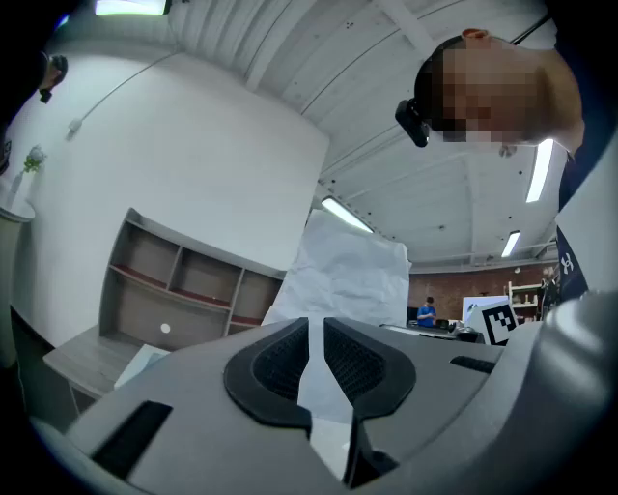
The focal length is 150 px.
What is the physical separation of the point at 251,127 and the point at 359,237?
122.5 centimetres

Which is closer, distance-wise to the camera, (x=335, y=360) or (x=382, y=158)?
(x=335, y=360)

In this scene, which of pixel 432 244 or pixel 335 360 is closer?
pixel 335 360

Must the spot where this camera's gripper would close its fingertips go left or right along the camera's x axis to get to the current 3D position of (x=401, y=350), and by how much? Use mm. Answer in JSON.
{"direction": "right", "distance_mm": 37}

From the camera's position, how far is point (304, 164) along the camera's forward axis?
1.155m

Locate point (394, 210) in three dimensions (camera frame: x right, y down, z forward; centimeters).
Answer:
(145.2, -66.5, 233.9)

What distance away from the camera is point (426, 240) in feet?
9.482

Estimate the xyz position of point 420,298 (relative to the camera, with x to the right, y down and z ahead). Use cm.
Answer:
(343.0, 159.7, 387.5)

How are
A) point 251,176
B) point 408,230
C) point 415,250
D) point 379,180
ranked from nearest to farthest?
point 251,176 → point 379,180 → point 408,230 → point 415,250

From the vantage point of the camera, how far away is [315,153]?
1252mm

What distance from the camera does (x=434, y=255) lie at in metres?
3.478

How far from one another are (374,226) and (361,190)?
1.140m

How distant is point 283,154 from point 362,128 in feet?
3.071

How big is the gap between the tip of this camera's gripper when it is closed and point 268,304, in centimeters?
85.7

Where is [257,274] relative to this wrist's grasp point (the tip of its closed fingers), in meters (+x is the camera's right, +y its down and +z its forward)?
(-0.337, 0.105, 0.731)

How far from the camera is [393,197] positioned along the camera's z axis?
6.780 feet

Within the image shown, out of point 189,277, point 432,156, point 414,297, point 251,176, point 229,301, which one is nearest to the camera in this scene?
point 189,277

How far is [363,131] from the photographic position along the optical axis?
1276mm

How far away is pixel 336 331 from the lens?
0.310 feet

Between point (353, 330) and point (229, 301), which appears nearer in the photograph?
point (353, 330)

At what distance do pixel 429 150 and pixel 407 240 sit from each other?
7.835 ft

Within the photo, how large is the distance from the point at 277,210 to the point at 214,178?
1.460 feet

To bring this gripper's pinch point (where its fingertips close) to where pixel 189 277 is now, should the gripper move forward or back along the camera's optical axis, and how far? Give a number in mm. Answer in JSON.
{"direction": "forward", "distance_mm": 504}

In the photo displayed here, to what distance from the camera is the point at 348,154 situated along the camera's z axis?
1.595 metres

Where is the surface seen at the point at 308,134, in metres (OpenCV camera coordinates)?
(-0.035, -1.116, 1.231)

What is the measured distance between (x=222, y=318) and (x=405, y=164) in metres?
2.310

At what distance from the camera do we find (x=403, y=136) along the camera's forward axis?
3.844 feet
